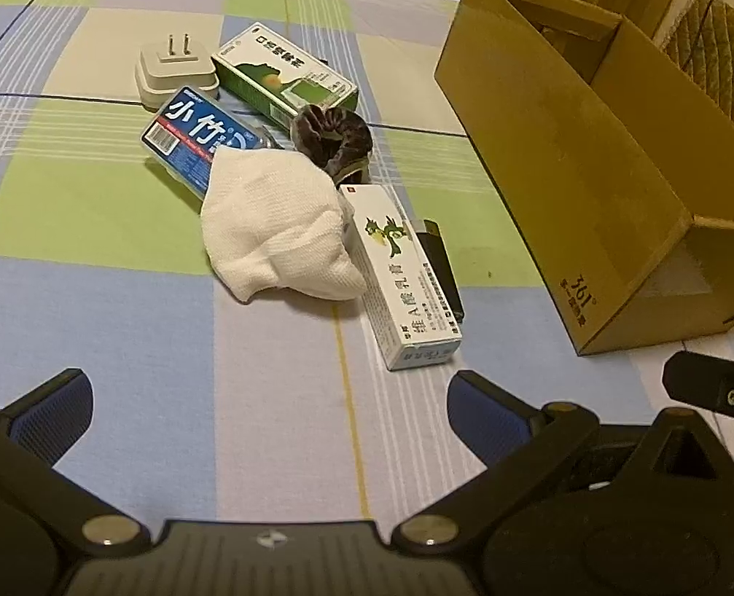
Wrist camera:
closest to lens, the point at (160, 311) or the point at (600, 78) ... The point at (160, 311)
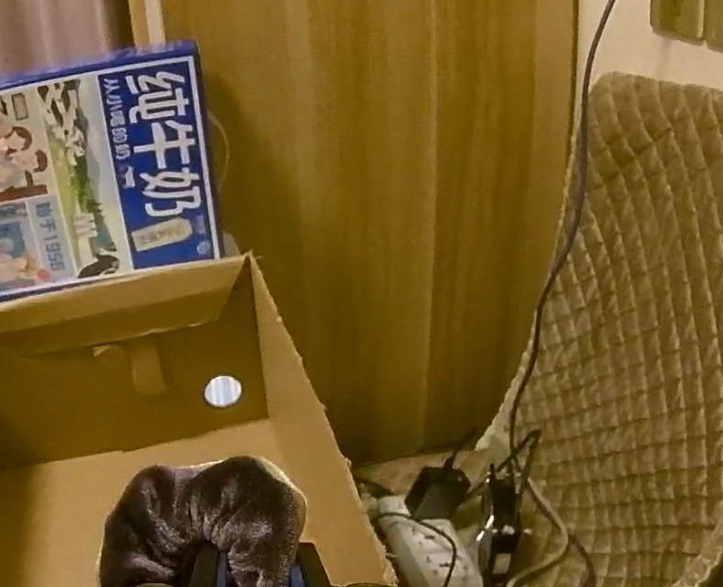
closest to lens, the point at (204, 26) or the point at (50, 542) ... The point at (50, 542)
